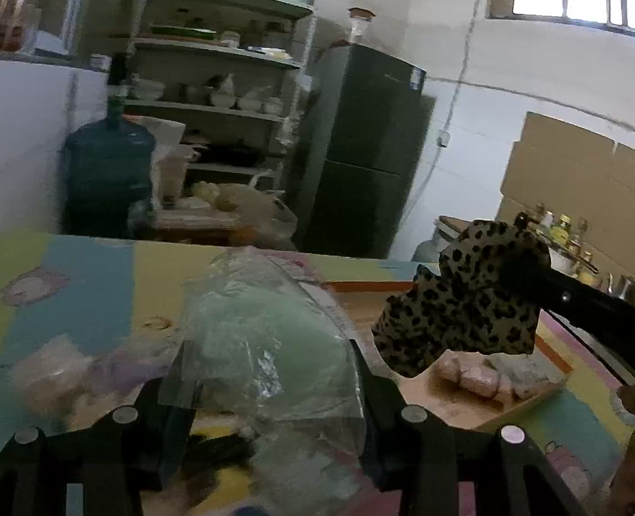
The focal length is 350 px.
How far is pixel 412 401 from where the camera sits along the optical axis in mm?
292

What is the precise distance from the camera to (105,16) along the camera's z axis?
1.143 metres

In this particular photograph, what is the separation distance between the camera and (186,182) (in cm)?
190.5

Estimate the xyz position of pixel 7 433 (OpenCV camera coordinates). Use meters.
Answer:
(-0.206, 0.123, 0.138)

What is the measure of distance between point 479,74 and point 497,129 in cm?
39.7

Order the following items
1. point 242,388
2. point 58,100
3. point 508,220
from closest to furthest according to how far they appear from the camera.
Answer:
1. point 242,388
2. point 58,100
3. point 508,220

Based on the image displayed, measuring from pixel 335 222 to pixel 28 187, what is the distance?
178.3cm

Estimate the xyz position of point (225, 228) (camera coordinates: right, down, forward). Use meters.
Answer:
(-0.277, -0.090, 1.015)

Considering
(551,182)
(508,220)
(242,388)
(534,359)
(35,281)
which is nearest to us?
(242,388)

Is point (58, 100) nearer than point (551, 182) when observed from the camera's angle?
Yes

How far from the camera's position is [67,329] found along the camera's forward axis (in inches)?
9.77

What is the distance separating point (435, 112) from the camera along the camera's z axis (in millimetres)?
2078

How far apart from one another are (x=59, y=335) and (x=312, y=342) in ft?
0.876

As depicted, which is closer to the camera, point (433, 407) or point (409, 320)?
point (409, 320)

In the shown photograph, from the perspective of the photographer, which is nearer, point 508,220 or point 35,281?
point 35,281

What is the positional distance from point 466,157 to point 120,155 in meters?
1.834

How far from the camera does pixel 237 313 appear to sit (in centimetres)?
10.8

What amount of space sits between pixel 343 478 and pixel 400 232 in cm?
233.7

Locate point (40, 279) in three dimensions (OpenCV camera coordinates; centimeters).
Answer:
(-30.5, 2.5, 29.1)

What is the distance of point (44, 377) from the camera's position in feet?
0.513

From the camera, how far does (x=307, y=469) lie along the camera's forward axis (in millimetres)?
180

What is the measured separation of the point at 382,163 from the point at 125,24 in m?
1.779

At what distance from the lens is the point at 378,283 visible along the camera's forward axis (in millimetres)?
428
